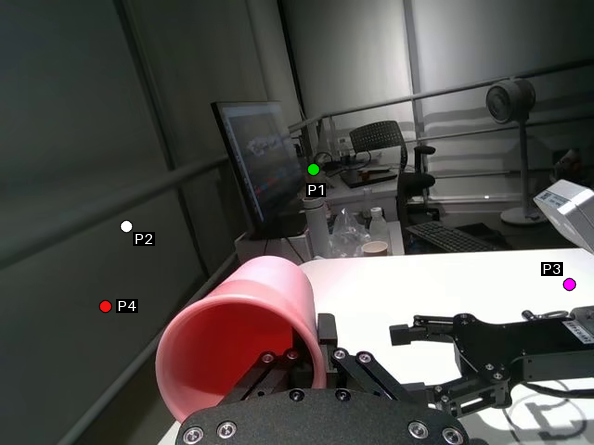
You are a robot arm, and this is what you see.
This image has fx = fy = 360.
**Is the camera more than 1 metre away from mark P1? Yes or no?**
Yes.

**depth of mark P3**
About 0.523 metres.

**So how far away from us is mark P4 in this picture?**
About 0.940 metres.

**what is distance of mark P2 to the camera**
About 1.047 metres.

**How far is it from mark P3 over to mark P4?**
About 0.993 metres.

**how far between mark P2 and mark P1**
About 1.202 metres.

